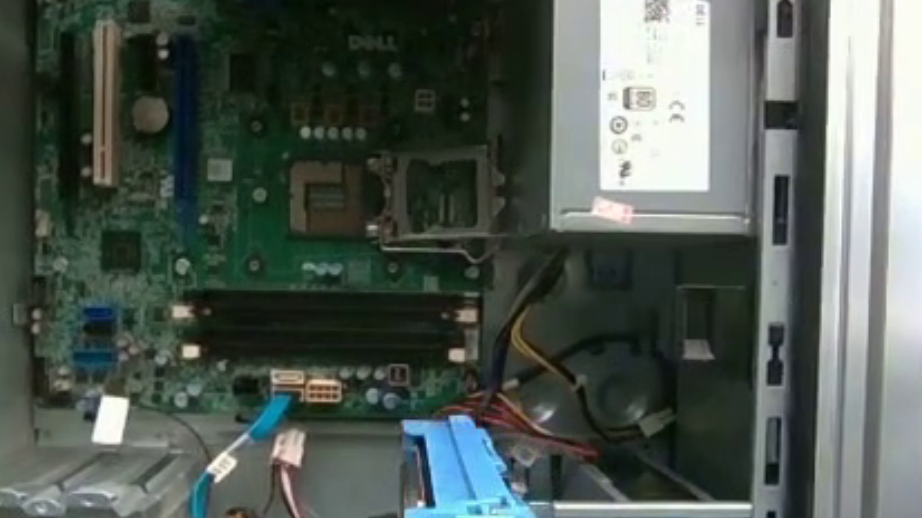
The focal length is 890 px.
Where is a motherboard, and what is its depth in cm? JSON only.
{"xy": [266, 204], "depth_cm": 47.8}
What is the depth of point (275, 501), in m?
0.489
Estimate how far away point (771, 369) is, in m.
0.335
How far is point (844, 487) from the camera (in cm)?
50.9
